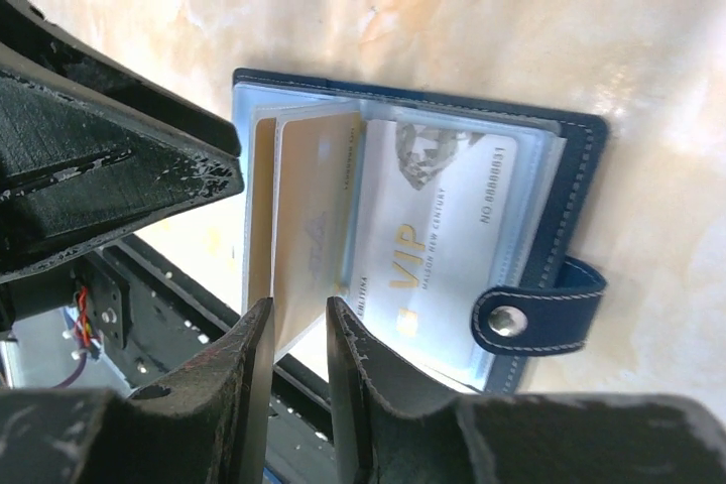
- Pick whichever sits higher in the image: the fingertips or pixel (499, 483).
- the fingertips
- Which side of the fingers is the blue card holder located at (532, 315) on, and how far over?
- right by 67 millimeters
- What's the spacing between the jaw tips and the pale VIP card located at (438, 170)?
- 66 millimeters
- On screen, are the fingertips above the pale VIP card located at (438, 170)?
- no
